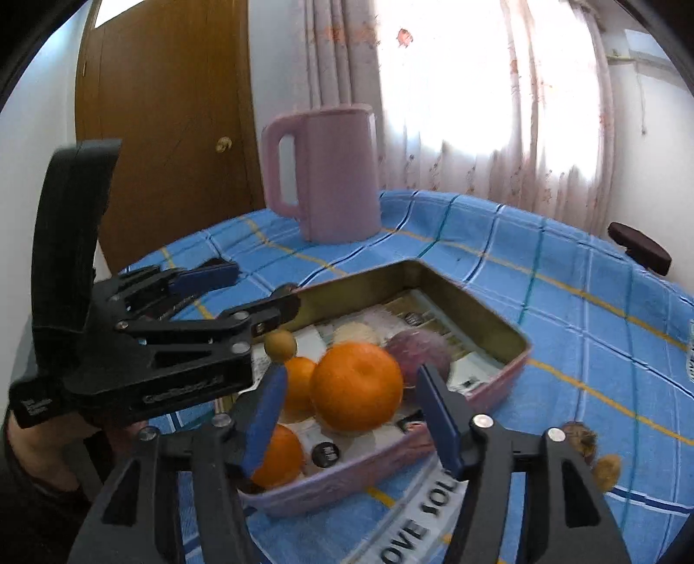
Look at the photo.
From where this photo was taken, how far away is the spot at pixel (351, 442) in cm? Approx. 15 centimetres
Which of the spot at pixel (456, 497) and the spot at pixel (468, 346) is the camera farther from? The spot at pixel (468, 346)
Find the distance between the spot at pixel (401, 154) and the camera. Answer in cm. Approx. 93 centimetres
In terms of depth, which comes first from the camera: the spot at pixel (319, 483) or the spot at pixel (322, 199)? The spot at pixel (319, 483)
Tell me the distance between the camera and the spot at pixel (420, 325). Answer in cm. Approx. 24 centimetres
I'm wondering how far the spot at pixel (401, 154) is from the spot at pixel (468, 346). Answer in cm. Approx. 96 centimetres
